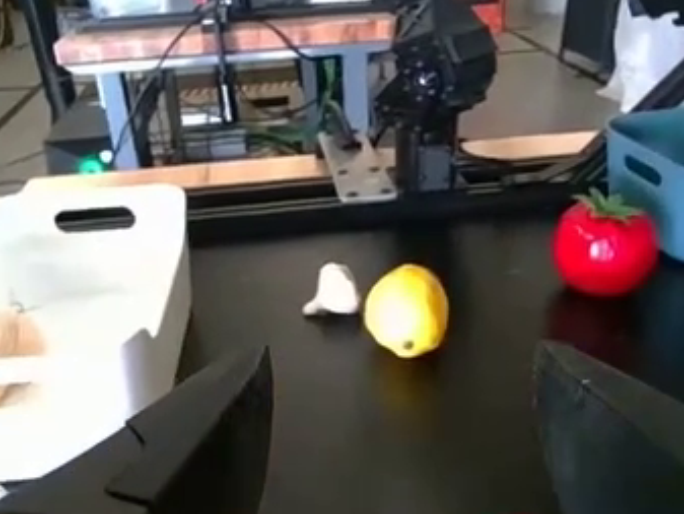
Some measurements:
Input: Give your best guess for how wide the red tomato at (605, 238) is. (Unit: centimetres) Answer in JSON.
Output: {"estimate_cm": 6.5}
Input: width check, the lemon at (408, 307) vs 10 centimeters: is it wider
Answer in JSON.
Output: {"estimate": false}
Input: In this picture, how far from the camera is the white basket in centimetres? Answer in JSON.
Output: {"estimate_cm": 48.1}
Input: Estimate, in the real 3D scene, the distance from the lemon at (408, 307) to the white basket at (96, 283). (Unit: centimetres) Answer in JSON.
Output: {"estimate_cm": 23.7}
